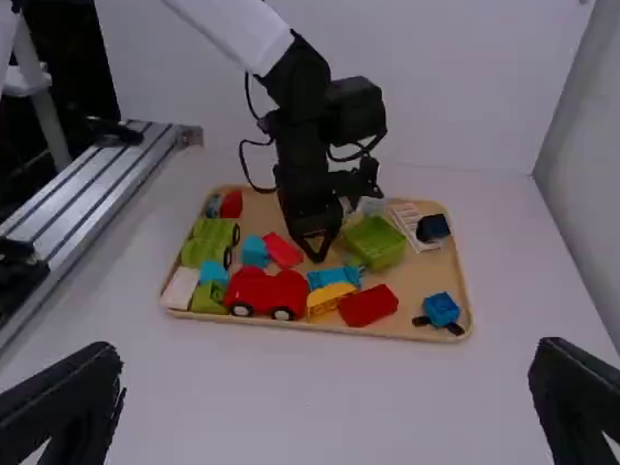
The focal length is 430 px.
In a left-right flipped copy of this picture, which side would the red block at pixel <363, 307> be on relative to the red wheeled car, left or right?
Left.

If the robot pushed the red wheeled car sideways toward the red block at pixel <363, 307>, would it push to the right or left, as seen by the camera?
Right.

